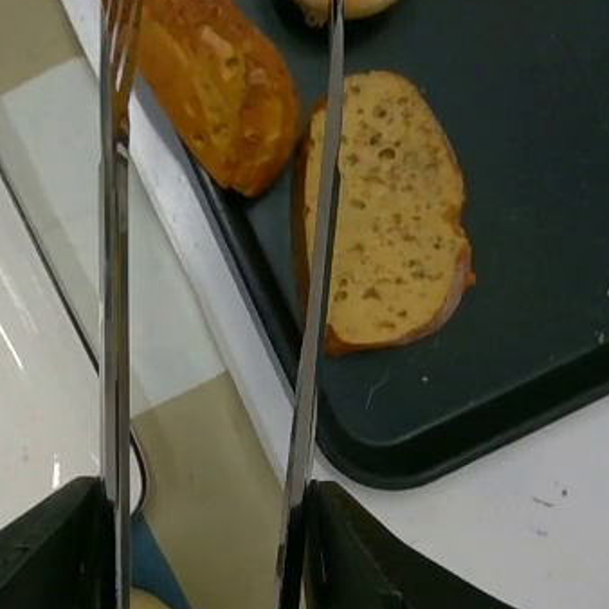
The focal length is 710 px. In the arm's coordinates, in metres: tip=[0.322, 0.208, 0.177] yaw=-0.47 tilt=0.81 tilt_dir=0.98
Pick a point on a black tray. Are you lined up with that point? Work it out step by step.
Black tray: pixel (602, 103)
Going straight down, the gripper lands at: (177, 425)
Offset right in the image ≈ 0.192 m
Offset up in the image ≈ 0.143 m
Image right, in the arm's axes = (cos(yaw), sin(yaw)) = (cos(-0.47), sin(-0.47)) = (0.892, -0.453)
Image up, in the arm's axes = (-sin(yaw), cos(yaw)) = (0.453, 0.892)
Move = offset right × image right + offset up × image up = 0.192 × (0.892, -0.453) + 0.143 × (0.453, 0.892) = (0.236, 0.041) m
Target = tip + move = (0.322, 0.208) + (0.236, 0.041) = (0.558, 0.249) m
Length of the move = √(0.236² + 0.041²) = 0.240 m
Lined up (within 0.02 m)? 0.240 ≥ 0.02, so no
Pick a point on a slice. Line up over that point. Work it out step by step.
Slice: pixel (402, 256)
Going straight down, the gripper lands at: (177, 425)
Offset right in the image ≈ 0.092 m
Offset up in the image ≈ 0.070 m
Image right, in the arm's axes = (cos(yaw), sin(yaw)) = (cos(-0.47), sin(-0.47)) = (0.892, -0.453)
Image up, in the arm's axes = (-sin(yaw), cos(yaw)) = (0.453, 0.892)
Move = offset right × image right + offset up × image up = 0.092 × (0.892, -0.453) + 0.070 × (0.453, 0.892) = (0.114, 0.021) m
Target = tip + move = (0.322, 0.208) + (0.114, 0.021) = (0.436, 0.229) m
Length of the move = √(0.114² + 0.021²) = 0.116 m
Lined up before the move (within 0.02 m)? 0.116 ≥ 0.02, so no
